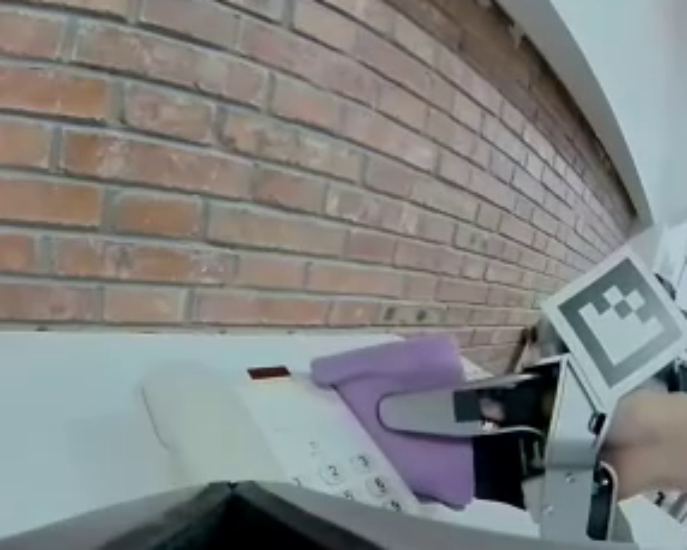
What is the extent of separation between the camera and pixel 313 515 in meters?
0.079

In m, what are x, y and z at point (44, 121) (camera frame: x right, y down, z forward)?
(-0.293, -0.172, 0.277)

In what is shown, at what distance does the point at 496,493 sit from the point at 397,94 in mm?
561

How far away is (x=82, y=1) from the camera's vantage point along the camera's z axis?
0.268m

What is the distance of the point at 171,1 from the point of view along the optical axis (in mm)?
330

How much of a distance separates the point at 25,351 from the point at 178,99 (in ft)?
1.099

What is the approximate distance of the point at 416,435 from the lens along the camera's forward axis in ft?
0.809

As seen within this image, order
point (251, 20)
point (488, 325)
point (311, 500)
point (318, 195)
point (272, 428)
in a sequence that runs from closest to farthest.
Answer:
point (311, 500), point (272, 428), point (251, 20), point (318, 195), point (488, 325)

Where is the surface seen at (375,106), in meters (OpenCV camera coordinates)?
(0.059, -0.261, 0.564)

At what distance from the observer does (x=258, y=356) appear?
1.507 feet

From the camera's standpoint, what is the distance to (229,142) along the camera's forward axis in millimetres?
425

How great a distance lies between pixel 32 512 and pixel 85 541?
0.578 ft

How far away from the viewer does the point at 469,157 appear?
2.497 ft

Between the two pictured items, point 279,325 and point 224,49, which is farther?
point 279,325

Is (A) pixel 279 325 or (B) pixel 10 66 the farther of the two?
(A) pixel 279 325

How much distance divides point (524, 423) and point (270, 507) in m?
0.181

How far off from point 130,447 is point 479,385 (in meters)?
0.250

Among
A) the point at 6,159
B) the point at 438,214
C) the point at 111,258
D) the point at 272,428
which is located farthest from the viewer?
the point at 438,214

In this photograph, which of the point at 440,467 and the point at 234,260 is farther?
the point at 234,260

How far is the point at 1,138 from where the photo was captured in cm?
25.1

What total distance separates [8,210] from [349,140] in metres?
0.466

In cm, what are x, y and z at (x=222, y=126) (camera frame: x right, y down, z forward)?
(-13.9, -18.6, 41.3)

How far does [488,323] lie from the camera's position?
1.044 meters
